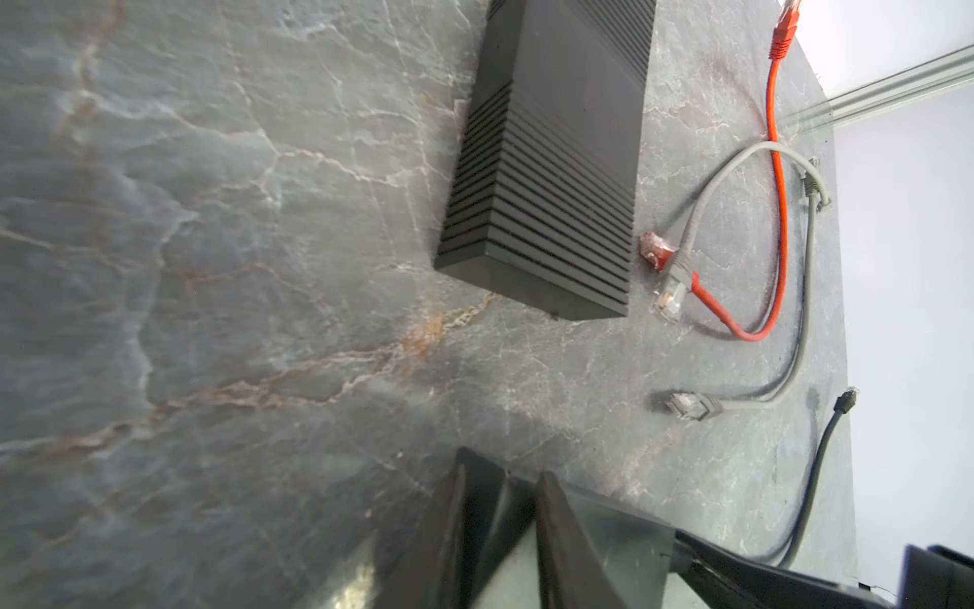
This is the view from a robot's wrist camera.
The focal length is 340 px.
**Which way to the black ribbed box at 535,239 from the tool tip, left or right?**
Right

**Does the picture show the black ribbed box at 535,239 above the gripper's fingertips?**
Yes

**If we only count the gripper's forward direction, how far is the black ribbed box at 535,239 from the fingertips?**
3.5cm

